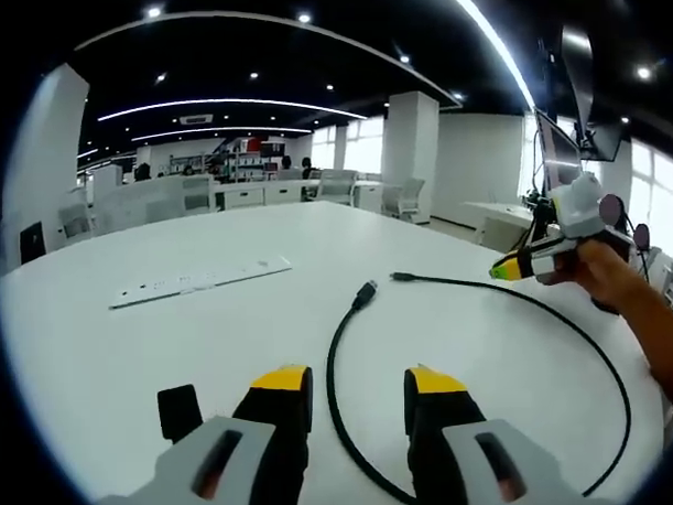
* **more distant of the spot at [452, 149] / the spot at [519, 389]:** The spot at [452, 149].
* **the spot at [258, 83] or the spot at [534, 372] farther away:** The spot at [258, 83].
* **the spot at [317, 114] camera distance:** 5.47 m.
